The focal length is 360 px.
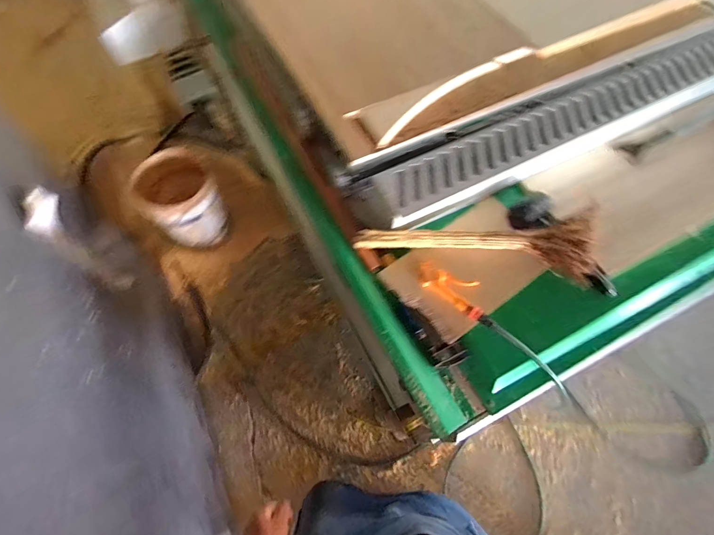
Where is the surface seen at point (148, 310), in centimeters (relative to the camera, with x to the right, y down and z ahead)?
(-65.2, 13.6, 110.4)

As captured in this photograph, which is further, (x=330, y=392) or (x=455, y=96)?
(x=330, y=392)

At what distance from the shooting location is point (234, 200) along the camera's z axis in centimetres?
175.8

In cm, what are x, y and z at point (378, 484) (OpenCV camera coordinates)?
(7.7, 78.5, 129.6)

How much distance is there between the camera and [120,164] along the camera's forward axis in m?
1.930

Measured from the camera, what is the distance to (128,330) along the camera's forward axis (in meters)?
0.942

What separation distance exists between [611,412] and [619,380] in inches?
7.06

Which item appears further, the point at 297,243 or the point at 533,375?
the point at 297,243

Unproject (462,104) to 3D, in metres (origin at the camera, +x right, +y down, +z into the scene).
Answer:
(0.271, -0.422, 0.953)

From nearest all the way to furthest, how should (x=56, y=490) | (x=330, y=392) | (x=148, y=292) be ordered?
(x=56, y=490), (x=148, y=292), (x=330, y=392)

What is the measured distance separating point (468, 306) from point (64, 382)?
78.3cm

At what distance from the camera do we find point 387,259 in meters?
0.877

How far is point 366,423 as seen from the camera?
1.378 metres

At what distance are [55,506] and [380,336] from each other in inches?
23.28

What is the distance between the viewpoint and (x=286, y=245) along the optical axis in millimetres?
1629

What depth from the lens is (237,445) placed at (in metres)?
1.330

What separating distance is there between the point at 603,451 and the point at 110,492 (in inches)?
60.92

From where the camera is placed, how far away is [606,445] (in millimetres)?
1354

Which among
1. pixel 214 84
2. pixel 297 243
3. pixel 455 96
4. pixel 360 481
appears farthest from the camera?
pixel 214 84

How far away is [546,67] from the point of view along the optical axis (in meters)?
1.080

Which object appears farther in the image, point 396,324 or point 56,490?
point 396,324

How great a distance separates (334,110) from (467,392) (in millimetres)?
756

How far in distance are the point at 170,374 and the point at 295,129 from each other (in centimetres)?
82.9
